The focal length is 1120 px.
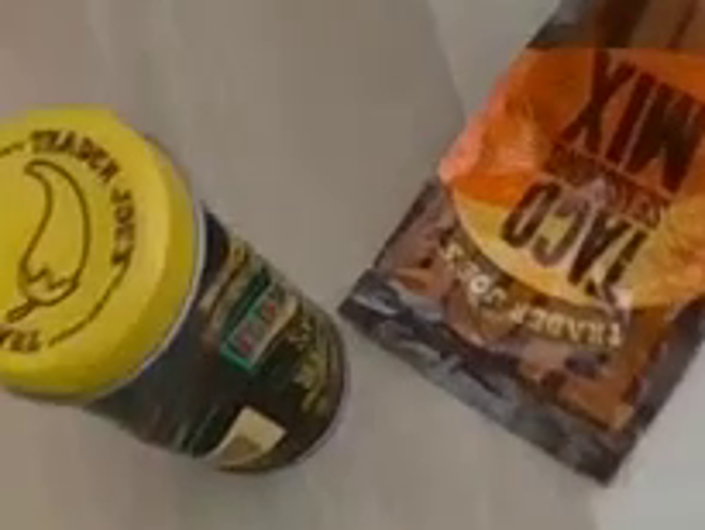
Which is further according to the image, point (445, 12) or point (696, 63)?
point (445, 12)

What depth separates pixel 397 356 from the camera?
274 millimetres

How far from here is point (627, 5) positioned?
26.1 centimetres

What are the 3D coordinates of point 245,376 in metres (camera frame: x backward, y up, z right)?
(-0.230, -0.024, -0.022)

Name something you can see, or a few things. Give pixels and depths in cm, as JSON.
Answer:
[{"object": "yellow-lidded jar", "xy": [111, 290], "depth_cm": 17.6}, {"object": "packet", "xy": [610, 180], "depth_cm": 26.8}]

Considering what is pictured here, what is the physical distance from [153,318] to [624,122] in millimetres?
136

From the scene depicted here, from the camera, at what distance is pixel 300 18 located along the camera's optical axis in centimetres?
31.3

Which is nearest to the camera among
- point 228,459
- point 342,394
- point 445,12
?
point 228,459

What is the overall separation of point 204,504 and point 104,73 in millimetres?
128

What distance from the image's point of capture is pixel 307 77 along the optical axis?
1.006 ft

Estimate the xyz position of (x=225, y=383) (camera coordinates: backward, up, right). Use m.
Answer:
(-0.223, -0.024, -0.026)

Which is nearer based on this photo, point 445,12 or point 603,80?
point 603,80

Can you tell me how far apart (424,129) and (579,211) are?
4.8 centimetres

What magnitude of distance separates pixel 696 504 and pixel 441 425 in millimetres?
62

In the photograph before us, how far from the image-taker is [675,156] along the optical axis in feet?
0.851

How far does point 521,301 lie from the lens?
0.884 feet

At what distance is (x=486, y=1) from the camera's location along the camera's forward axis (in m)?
0.300

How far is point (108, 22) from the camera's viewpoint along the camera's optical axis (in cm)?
33.0
